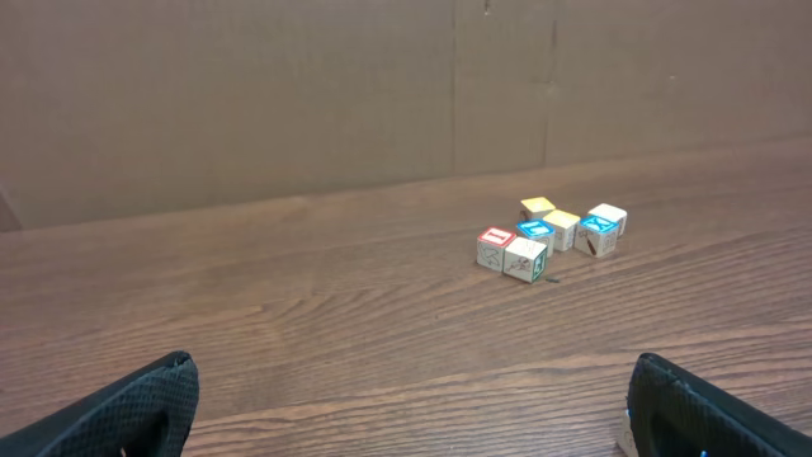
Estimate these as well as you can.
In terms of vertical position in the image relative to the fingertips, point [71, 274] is further up.
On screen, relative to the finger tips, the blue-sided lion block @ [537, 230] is higher.
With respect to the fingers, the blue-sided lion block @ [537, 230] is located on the right.
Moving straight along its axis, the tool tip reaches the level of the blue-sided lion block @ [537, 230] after 0.307 meters.
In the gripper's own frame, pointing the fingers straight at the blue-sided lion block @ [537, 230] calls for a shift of 0.132 meters right and 0.114 meters down.
